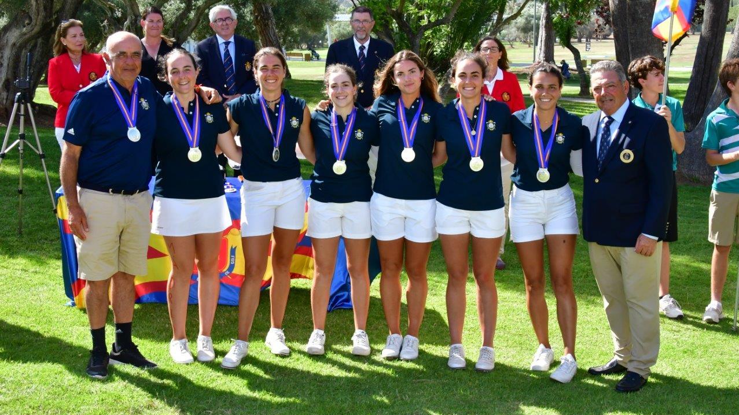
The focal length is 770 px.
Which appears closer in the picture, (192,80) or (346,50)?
(192,80)

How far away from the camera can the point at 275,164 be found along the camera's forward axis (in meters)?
4.78

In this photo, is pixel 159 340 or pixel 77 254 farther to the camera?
pixel 159 340

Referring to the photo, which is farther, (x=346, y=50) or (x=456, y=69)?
(x=346, y=50)

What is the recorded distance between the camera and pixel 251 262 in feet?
16.1

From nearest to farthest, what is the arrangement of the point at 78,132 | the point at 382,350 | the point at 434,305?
1. the point at 78,132
2. the point at 382,350
3. the point at 434,305

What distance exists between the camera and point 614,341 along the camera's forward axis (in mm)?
4750

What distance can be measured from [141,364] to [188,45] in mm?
4608

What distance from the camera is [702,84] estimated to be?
12227 mm

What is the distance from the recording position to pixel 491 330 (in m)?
4.83

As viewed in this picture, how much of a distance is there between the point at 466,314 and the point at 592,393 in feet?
5.63

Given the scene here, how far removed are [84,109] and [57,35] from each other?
3.74 m

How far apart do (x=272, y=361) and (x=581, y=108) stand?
17.5 m

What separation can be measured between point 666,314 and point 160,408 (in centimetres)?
389

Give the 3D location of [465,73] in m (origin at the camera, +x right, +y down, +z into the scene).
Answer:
(0.58, -0.81, 4.61)

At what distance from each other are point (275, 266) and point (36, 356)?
1.68 metres

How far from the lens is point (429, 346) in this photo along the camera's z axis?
5371 millimetres

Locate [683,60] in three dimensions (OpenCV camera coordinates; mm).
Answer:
(20688, -9658, 50375)

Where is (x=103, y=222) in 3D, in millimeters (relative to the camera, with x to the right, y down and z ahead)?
(-1567, 90, 4504)

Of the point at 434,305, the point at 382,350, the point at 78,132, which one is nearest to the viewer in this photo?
the point at 78,132

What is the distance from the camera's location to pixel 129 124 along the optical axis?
443 cm

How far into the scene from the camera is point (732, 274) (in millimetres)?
7176

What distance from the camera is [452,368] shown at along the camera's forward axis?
192 inches
